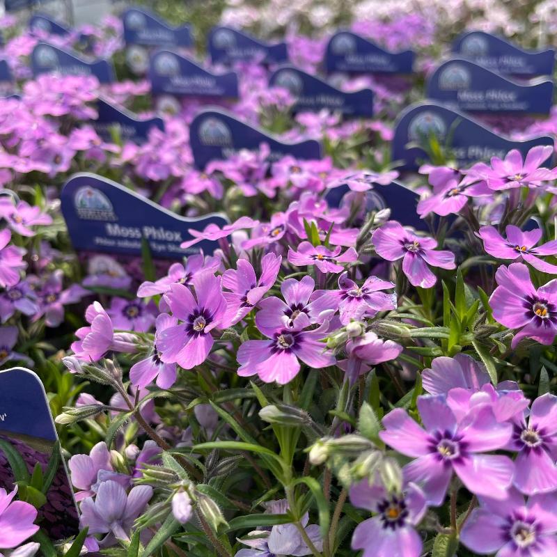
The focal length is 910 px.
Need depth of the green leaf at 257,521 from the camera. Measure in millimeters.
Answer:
186 mm
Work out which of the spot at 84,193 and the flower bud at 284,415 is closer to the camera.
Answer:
the flower bud at 284,415
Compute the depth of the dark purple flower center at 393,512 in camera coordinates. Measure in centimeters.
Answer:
16.3 cm
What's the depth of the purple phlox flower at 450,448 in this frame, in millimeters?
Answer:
161 mm
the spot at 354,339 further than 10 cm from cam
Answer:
yes
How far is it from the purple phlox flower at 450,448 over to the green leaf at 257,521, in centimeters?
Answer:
4.7 cm
